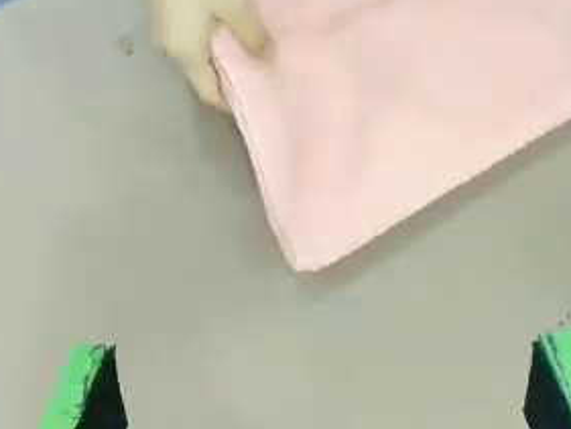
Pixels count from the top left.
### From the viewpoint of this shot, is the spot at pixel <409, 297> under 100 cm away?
Yep

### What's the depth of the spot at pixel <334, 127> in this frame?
59.0 cm

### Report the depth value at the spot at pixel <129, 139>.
61.1 cm

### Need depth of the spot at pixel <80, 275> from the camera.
57.5 cm

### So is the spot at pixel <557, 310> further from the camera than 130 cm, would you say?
Nope

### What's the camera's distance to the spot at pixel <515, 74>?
61.0 cm

